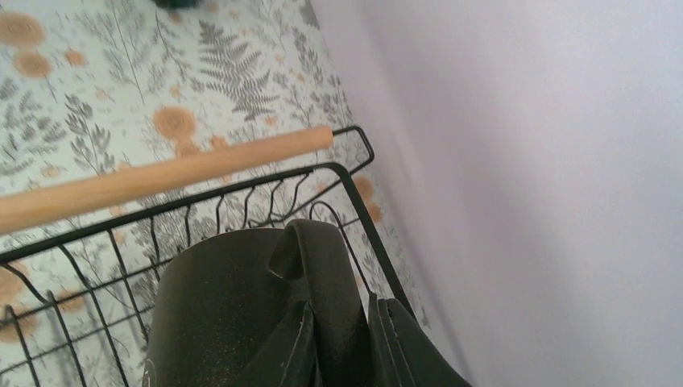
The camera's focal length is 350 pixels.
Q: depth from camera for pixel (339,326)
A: 83 millimeters
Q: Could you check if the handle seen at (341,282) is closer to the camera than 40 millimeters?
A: no
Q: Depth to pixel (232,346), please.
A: 100 millimeters
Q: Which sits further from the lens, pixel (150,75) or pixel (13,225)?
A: pixel (150,75)
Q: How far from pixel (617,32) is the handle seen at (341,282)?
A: 313 millimeters
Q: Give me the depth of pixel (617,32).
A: 266 millimeters
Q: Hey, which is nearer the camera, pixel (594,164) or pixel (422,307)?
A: pixel (594,164)
